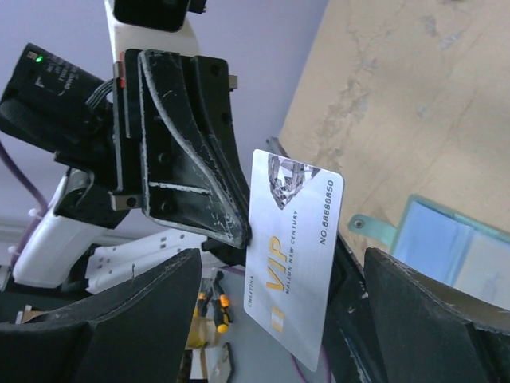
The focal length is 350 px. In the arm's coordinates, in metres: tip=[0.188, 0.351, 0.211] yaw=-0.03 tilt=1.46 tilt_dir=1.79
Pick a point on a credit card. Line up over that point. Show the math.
Credit card: at (296, 189)
Spot straight below the gripper: (284, 258)
Offset right in the image ≈ 0.023 m
Offset up in the image ≈ 0.021 m
Image right, in the arm's axes = (cos(yaw), sin(yaw)) = (cos(-0.03), sin(-0.03)) = (1.000, -0.030)
Image up, in the arm's axes = (-sin(yaw), cos(yaw)) = (0.030, 1.000)
Move = offset right × image right + offset up × image up = 0.023 × (1.000, -0.030) + 0.021 × (0.030, 1.000) = (0.024, 0.020) m
Target = tip + move = (0.188, 0.351) + (0.024, 0.020) = (0.212, 0.371) m
Length of the move = √(0.024² + 0.020²) = 0.031 m
Lined up already (within 0.02 m)? 0.031 ≥ 0.02, so no
